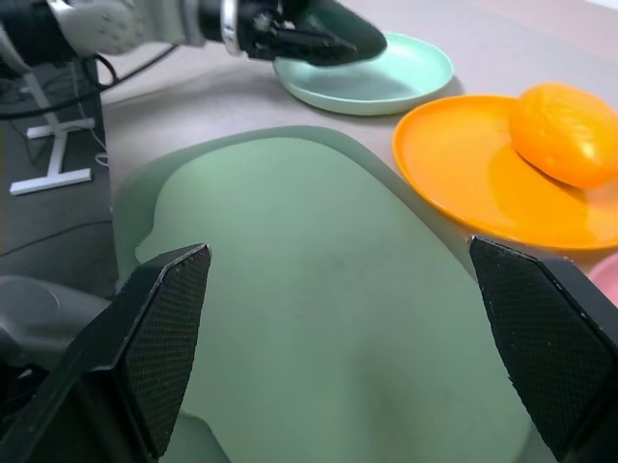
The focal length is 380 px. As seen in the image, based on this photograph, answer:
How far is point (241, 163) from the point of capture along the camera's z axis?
315 mm

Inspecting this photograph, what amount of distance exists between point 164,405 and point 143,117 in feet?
1.191

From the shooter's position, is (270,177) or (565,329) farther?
(270,177)

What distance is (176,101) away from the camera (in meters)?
0.395

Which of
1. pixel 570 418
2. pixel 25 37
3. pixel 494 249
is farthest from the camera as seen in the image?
pixel 25 37

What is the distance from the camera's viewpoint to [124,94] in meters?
0.405

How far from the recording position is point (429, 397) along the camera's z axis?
0.179 m

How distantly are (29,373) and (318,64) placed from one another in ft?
1.373

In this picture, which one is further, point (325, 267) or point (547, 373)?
point (325, 267)

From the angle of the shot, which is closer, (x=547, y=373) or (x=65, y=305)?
(x=547, y=373)

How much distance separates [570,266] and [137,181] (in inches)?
11.80

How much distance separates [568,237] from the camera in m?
0.244

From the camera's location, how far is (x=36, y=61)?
0.310m

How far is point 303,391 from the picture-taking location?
7.26 inches

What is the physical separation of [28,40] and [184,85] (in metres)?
0.150

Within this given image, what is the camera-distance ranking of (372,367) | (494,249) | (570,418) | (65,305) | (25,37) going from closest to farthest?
(570,418), (494,249), (372,367), (25,37), (65,305)

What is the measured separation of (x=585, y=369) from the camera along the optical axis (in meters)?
0.061

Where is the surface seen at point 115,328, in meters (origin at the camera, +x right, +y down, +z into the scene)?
(-0.031, 0.016, 0.062)

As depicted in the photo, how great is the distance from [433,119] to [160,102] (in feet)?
0.888

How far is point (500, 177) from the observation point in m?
0.291

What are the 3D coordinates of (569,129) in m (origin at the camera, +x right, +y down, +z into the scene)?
(0.178, -0.068, 0.253)

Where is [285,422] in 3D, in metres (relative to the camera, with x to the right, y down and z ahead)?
(-0.008, 0.089, 0.174)
